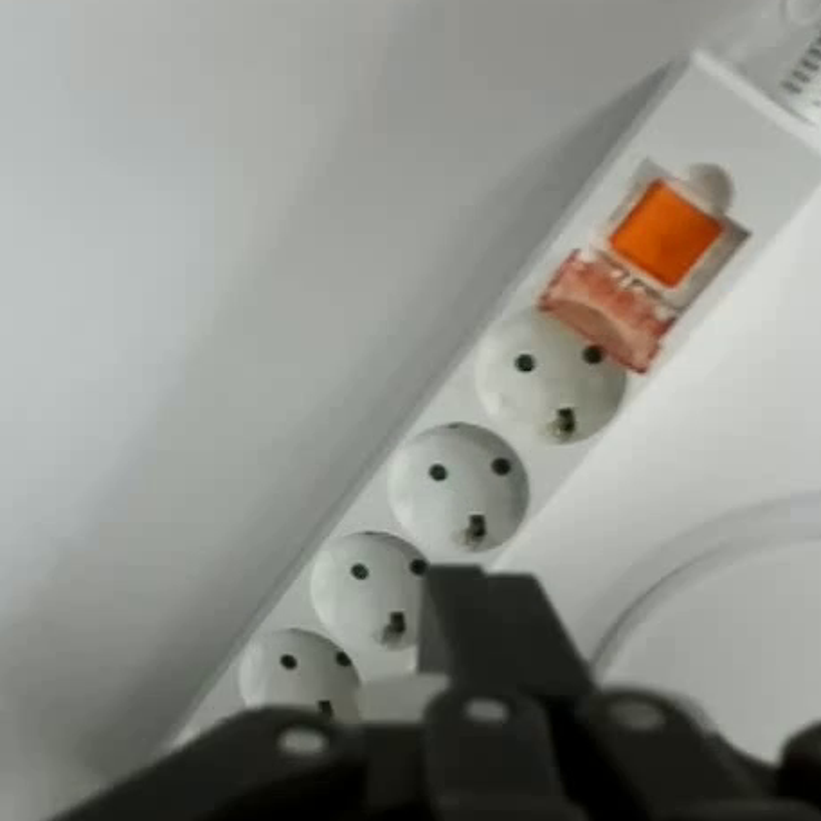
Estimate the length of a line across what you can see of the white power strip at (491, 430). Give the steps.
True span: about 4.3 cm
Edge pixels: (440, 387), (558, 487)
Span in pixels = sqrt((558 - 440)^2 + (487 - 387)^2) = 155 px
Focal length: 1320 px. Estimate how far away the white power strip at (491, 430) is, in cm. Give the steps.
Depth = focal length * true span / span in pixels = 1320 * 4.3 / 155 = 36.6 cm
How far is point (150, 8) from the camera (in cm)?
39.6
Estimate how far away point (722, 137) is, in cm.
32.2
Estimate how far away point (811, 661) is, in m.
0.401
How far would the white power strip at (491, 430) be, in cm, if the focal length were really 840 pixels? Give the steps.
Depth = focal length * true span / span in pixels = 840 * 4.3 / 155 = 23.3 cm
